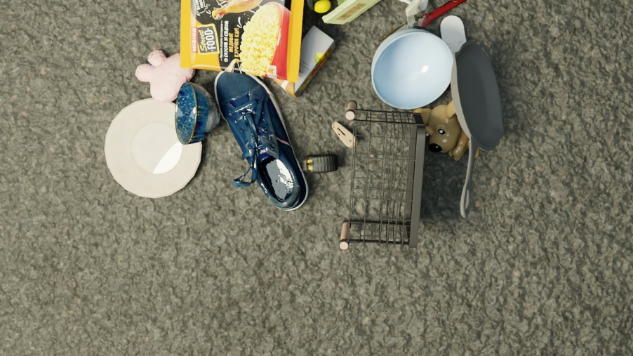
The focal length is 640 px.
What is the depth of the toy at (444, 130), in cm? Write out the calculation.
Edges: (433, 107), (456, 160)
Actual size across the view ≈ 10.6 cm
Size in the image = √((456 - 433)² + (160 - 107)²) = 58 px
Depth = focal length · actual size / size in the image = 640 · 10.6 / 58 = 117.0 cm
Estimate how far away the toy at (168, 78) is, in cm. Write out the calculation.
Edges: (138, 65), (173, 101)
Actual size across the view ≈ 9.5 cm
Size in the image = √((173 - 138)² + (101 - 65)²) = 50 px
Depth = focal length · actual size / size in the image = 640 · 9.5 / 50 = 121.6 cm
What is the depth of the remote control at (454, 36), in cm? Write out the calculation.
Edges: (449, 15), (455, 53)
Actual size across the view ≈ 7.1 cm
Size in the image = √((455 - 449)² + (53 - 15)²) = 38 px
Depth = focal length · actual size / size in the image = 640 · 7.1 / 38 = 119.6 cm
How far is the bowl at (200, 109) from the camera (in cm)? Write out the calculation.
Edges: (191, 82), (191, 143)
Actual size across the view ≈ 11.1 cm
Size in the image = 143 - 82 = 61 px
Depth = focal length · actual size / size in the image = 640 · 11.1 / 61 = 116.5 cm
